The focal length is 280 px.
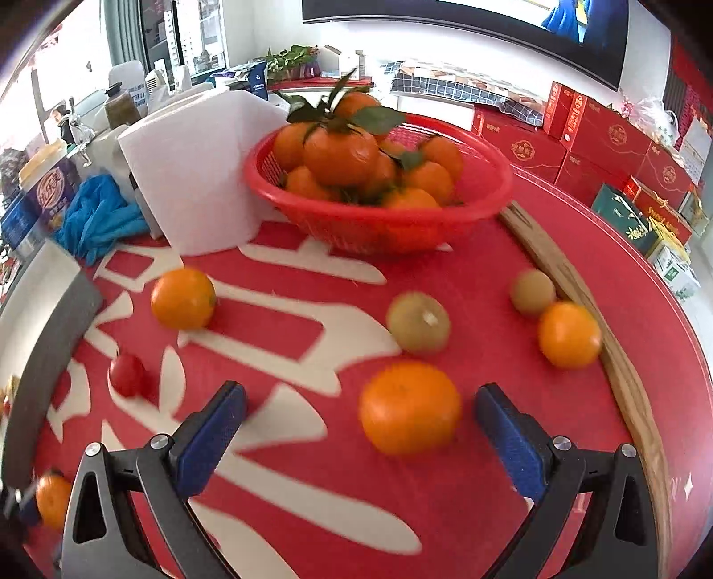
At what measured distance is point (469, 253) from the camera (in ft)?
0.540

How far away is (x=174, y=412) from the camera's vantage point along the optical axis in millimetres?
104

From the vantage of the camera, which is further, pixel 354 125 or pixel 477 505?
pixel 354 125

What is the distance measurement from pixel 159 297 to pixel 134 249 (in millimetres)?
121

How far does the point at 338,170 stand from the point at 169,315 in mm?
113

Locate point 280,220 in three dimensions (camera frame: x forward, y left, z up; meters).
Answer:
(0.182, 0.056, 0.060)

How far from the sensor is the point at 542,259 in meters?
0.153

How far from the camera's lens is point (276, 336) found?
0.130m

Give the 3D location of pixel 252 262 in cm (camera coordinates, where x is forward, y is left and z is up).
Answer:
(15.9, 6.6, 2.6)

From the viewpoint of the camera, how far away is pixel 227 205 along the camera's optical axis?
0.479 ft

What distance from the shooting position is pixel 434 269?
6.12 inches

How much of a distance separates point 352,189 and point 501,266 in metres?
0.104

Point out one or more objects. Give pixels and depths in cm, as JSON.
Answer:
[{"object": "small orange", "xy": [568, 334], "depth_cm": 10.1}, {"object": "paper roll", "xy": [192, 178], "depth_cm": 12.2}, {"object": "wooden strip", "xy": [579, 285], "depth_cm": 14.0}, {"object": "cherry tomato", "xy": [127, 374], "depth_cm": 9.6}]

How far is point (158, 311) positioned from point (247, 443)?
79 mm

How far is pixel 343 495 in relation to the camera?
8.9cm

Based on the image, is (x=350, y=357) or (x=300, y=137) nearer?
(x=350, y=357)

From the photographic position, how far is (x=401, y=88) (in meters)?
0.998

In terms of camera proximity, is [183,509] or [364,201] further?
[364,201]
